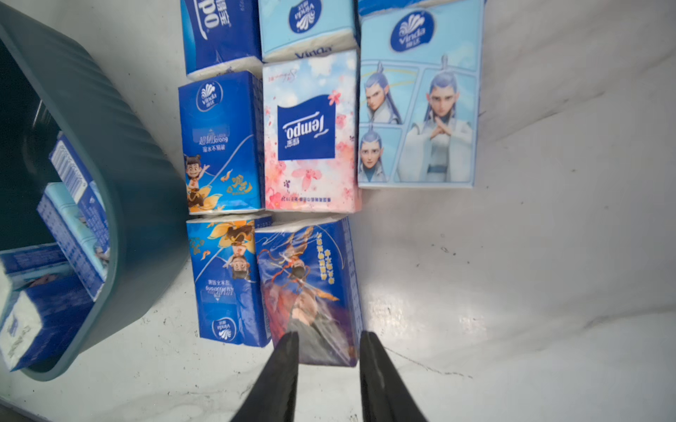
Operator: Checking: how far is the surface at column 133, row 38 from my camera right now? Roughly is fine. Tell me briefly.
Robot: About 19 cm from the camera.
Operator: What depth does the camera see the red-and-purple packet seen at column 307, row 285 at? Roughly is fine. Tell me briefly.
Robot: Estimated at 13 cm.
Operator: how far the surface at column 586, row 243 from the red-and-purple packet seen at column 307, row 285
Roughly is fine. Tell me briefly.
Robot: I'd say 14 cm.
